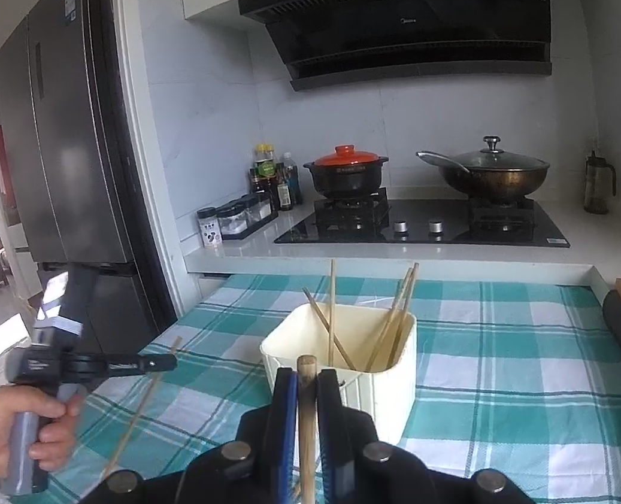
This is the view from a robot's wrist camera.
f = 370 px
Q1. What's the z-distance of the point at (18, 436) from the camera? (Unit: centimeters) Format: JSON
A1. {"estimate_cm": 20.4}

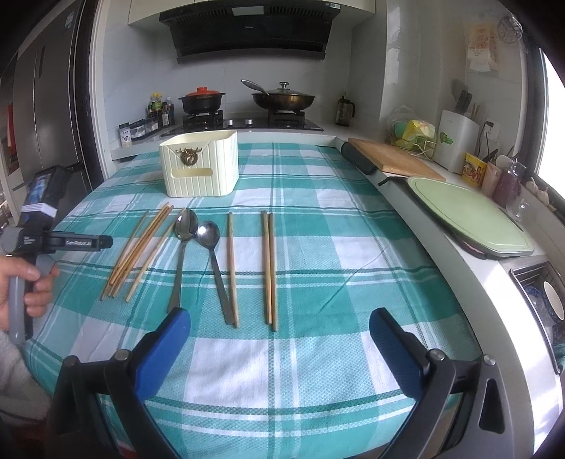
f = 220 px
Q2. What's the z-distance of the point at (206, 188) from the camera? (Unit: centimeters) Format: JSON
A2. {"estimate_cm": 43.5}

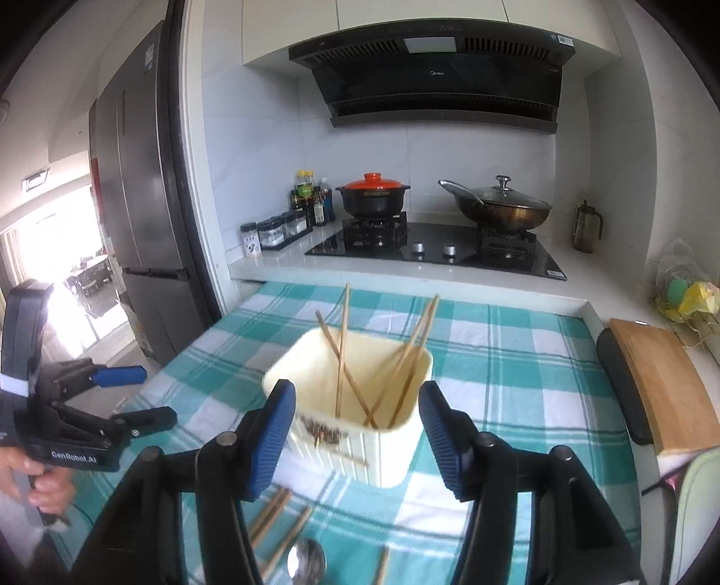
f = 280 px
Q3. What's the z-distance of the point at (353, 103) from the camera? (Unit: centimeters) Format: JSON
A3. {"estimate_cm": 84.2}

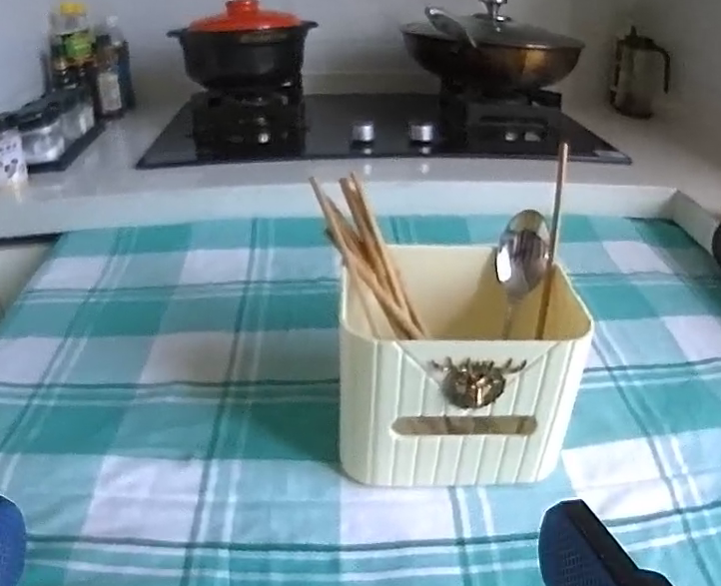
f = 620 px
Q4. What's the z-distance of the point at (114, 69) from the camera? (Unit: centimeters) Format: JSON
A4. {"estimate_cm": 110.4}

